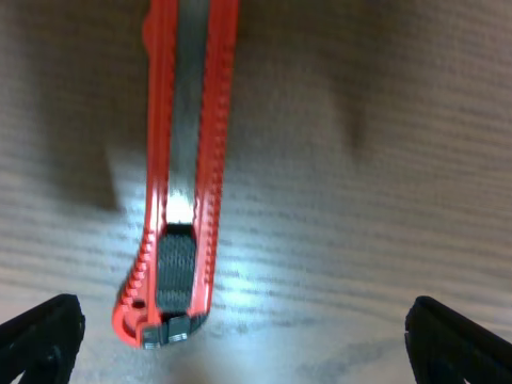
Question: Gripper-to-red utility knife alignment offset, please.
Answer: 1.4 centimetres left / 7.1 centimetres up.

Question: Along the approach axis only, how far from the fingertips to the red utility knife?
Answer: Approximately 4.1 centimetres.

